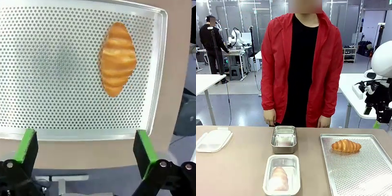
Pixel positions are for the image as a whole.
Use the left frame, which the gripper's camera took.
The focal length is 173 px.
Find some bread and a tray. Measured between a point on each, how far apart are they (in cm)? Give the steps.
Bread: pixel (117, 59), depth ≈ 30.7 cm
Tray: pixel (37, 62), depth ≈ 33.4 cm
Gap in the image plane ≈ 15.3 cm
Depth gap = 33.4 - 30.7 = 2.7 cm
Total distance = sqrt(gap in the image plane^2 + depth gap^2) = sqrt(15.3^2 + 2.7^2) = 15.5 cm
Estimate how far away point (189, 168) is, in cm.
8.0
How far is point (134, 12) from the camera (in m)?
0.333
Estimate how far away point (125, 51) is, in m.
0.307
